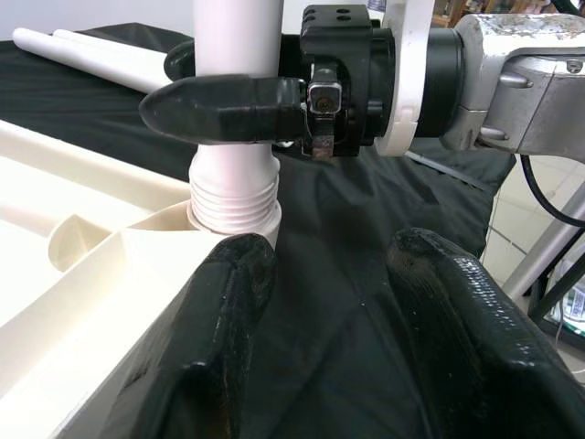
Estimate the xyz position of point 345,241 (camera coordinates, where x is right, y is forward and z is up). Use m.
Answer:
(0.039, 0.275, -0.016)

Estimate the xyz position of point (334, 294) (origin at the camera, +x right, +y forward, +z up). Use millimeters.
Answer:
(26, 236, -47)

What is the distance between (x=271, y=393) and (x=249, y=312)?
12.6cm

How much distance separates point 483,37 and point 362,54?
1.82 inches

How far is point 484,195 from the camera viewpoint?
1.101 ft

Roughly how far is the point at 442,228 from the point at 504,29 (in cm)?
17.7

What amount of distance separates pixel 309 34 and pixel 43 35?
1.563 ft

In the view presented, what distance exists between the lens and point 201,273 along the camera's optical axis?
0.242ft

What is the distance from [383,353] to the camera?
0.671 ft

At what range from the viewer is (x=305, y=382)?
0.624 ft

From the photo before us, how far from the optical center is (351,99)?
14.3cm

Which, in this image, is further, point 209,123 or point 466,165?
point 466,165

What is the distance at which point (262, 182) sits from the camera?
191 mm

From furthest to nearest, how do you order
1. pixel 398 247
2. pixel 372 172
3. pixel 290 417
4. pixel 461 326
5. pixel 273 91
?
1. pixel 372 172
2. pixel 290 417
3. pixel 273 91
4. pixel 398 247
5. pixel 461 326

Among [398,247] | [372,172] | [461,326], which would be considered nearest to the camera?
[461,326]

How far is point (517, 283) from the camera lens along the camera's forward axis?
2.730ft

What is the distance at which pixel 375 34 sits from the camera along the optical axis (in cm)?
14.2

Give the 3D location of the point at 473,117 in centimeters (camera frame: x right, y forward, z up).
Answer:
(7.5, 15.3, 4.3)

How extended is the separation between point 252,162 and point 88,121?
0.28 metres

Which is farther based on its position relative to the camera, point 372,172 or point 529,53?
point 372,172

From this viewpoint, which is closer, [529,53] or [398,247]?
[398,247]

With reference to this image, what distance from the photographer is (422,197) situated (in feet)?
1.06

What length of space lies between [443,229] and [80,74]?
17.78 inches
